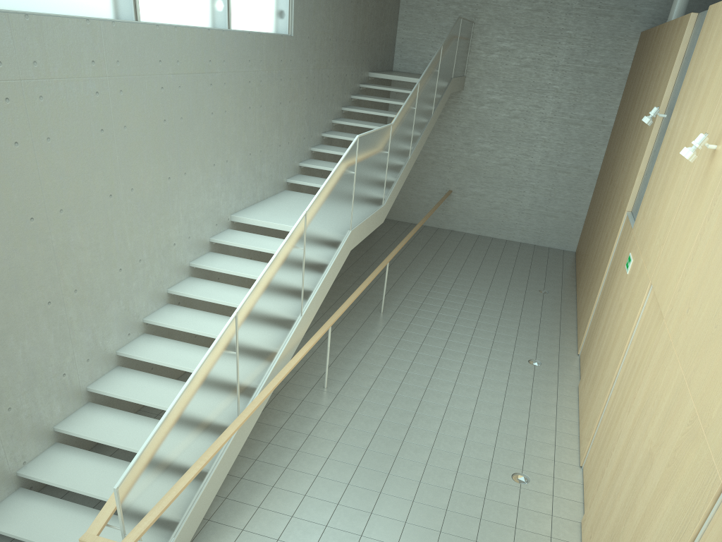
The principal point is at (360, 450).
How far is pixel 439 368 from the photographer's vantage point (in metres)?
8.06

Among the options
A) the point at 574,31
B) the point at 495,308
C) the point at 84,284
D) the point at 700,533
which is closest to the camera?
the point at 700,533

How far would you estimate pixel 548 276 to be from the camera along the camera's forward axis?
11845mm

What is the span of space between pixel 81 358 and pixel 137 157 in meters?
1.91

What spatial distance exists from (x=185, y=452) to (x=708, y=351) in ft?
11.4

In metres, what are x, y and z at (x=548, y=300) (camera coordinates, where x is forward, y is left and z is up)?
(10.69, -3.34, 2.66)

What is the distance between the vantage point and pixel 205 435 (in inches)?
184

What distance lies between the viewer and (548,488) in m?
6.06

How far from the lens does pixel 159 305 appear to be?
6395 millimetres

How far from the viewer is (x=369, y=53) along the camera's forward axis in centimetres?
1103

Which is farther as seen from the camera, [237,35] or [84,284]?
[237,35]

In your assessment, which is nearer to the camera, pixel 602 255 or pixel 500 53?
pixel 602 255

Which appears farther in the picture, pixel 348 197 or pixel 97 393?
pixel 348 197

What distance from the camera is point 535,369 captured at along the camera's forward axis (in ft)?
27.3

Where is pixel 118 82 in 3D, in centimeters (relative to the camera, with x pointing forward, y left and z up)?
(501, 203, 308)

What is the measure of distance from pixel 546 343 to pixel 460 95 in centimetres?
686

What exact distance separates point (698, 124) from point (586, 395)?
301 cm

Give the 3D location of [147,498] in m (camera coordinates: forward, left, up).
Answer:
(4.05, 1.44, -0.33)

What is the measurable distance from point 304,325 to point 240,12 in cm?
360

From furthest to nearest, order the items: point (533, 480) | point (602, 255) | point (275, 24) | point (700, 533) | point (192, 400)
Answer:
point (602, 255) → point (275, 24) → point (533, 480) → point (192, 400) → point (700, 533)

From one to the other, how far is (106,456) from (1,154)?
239 centimetres

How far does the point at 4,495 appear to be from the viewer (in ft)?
16.1

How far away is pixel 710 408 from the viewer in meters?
3.13
